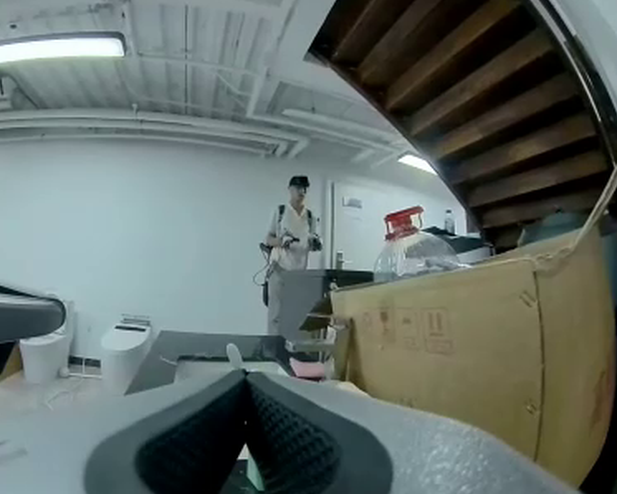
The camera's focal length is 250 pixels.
Please tell me the depth of the cardboard box at pixel column 444, row 331 as seen from the camera.
=> Maybe 0.34 m.
How far is the cardboard box at pixel column 444, row 331 located from the point at column 78, row 45?
=> My estimate is 2.19 m.
Depth of the point at column 174, row 238 minus depth of the point at column 381, row 35?
=> Close to 0.84 m.
Estimate the camera's range to the point at column 377, row 301.
=> About 0.49 m.
In this image, which is closer: the point at column 78, row 45 or the point at column 339, row 185?
=> The point at column 78, row 45, I think.
Which has the larger distance to the camera, the point at column 133, row 96 or the point at column 339, row 273?
=> The point at column 133, row 96 is further away.
need distance the point at column 381, row 35 to the point at column 377, row 301
=> 1.78 m or so.
